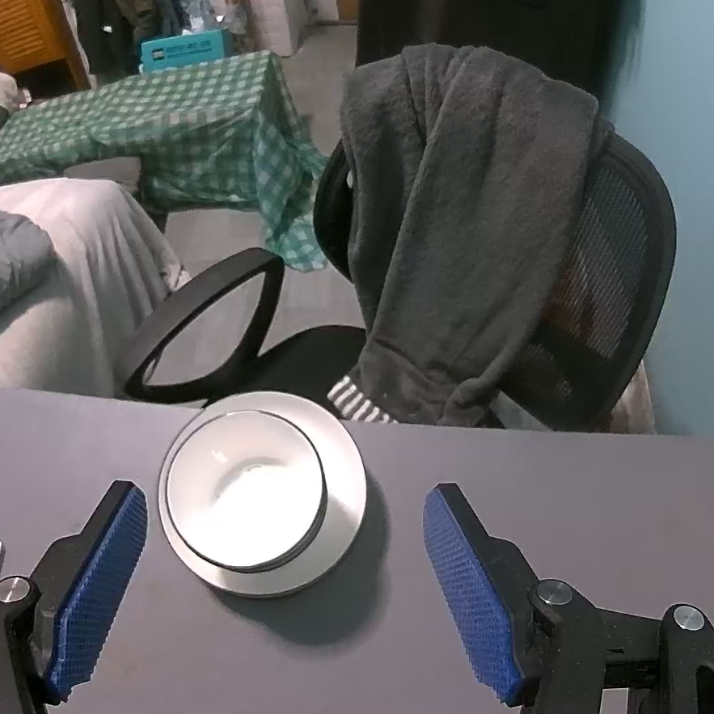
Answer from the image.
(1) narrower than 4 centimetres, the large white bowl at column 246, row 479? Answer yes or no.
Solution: no
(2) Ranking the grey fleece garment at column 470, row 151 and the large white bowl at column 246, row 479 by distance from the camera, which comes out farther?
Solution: grey fleece garment
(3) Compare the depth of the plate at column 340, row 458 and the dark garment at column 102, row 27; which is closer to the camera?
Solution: plate
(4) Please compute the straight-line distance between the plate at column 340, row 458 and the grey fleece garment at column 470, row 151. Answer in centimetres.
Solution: 30.9
